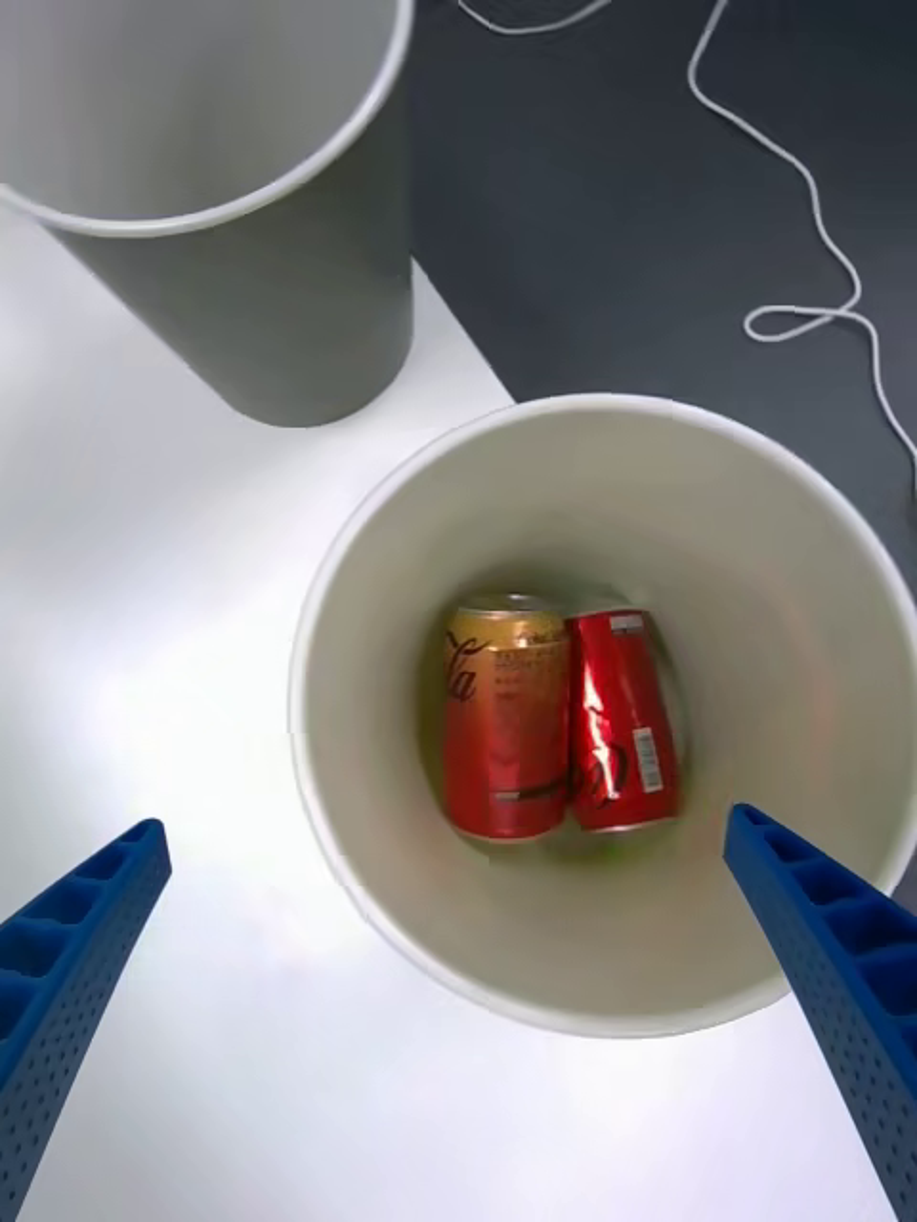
The estimate for the length of the can at pixel (507, 676) is 12.3 cm.
For the can at pixel (507, 676), the width is 6.2 cm.
